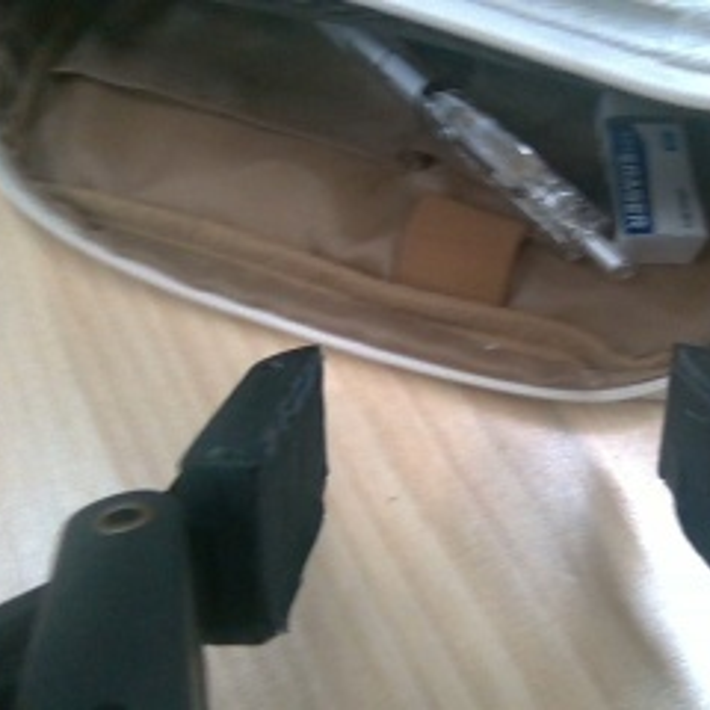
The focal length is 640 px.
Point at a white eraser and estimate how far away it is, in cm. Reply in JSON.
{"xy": [652, 184], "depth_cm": 13.7}
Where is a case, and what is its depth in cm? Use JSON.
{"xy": [205, 173], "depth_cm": 16.3}
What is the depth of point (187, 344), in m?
0.15
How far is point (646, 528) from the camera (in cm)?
12.8
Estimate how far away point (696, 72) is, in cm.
8.7
